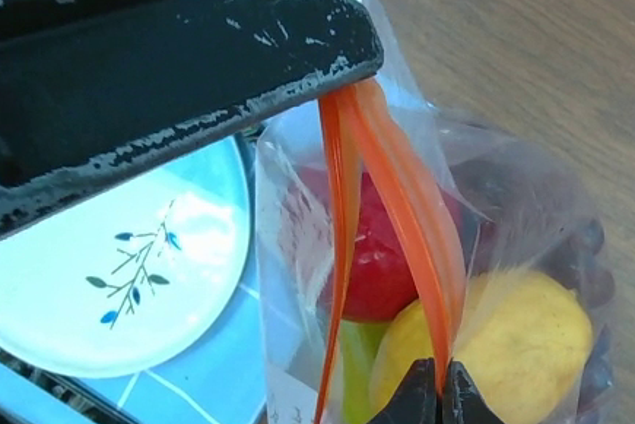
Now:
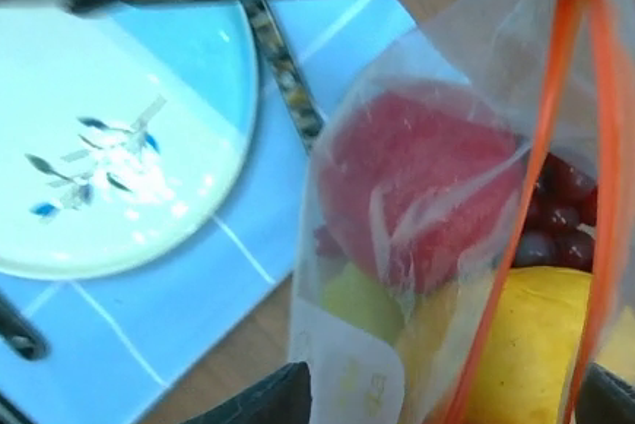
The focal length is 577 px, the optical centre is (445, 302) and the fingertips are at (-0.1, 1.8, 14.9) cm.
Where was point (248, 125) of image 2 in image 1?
[246, 199]
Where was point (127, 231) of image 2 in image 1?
[176, 316]
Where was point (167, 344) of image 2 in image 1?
[232, 404]
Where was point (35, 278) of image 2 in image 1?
[119, 375]
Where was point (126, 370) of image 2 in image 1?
out of view
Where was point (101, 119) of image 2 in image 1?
[131, 231]
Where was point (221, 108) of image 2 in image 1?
[220, 192]
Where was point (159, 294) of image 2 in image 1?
[217, 363]
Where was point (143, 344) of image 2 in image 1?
[214, 409]
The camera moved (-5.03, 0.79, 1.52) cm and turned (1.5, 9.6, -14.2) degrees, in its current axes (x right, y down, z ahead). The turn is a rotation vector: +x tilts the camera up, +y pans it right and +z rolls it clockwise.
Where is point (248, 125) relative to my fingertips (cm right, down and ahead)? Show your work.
Same point in image 1: (246, 199)
Lens distortion: small
Without the rotation = (246, 199) rotated by (-1.5, -9.6, 14.2) degrees = (165, 147)
Disparity in x = 165 - 248 = -83 px
Pixels from centre = 165 - 445 = -280 px
Depth = (focal length * move right - pixels from centre * move ahead) / disparity = (577 * (-5.03) - (-280) * 1.52) / (-83) = (-2902.31 - (-425.6)) / (-83) = -2476.71 / (-83) = 29.8 cm
Right of the camera = (x - centre x) * depth / focal length = (248 - 445) * 29.8 / 577 = -10.2 cm
Down from the camera = (y - centre y) * depth / focal length = (125 - 302) * 29.8 / 577 = -9.1 cm
From the fingertips = (right, down, depth) - fingertips = (-10.2, -9.1, 29.8) - (-0.1, 1.8, 14.9) = (-10.1, -10.9, 14.9) cm
Between the fingers? no
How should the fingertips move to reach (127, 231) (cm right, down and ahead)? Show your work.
Same point in image 1: (176, 316)
Lens distortion: small
Without the rotation = (176, 316) rotated by (-1.5, -9.6, 14.2) degrees = (52, 247)
Disparity in x = 52 - 127 = -75 px
Pixels from centre = 52 - 445 = -393 px
Depth = (focal length * move right - pixels from centre * move ahead) / disparity = (577 * (-5.03) - (-393) * 1.52) / (-75) = (-2902.31 - (-597.36)) / (-75) = -2304.95 / (-75) = 30.7 cm
Right of the camera: about -17.1 cm
Down from the camera: about -3.8 cm
From the fingertips = (right, down, depth) - fingertips = (-17.1, -3.8, 30.7) - (-0.1, 1.8, 14.9) = (-17.0, -5.6, 15.8) cm
Between the fingers? no
